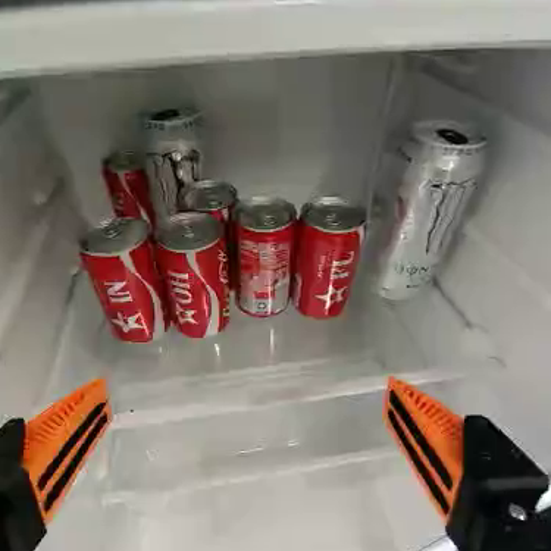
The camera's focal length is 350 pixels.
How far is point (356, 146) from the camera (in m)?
0.428
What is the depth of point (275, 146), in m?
0.416
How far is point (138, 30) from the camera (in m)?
0.116
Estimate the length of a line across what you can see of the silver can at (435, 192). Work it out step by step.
True size ≈ 14.3 cm
Endpoints: (418, 289), (449, 121)
Size in the image = √((449 - 418)² + (289 - 121)²) = 171 px
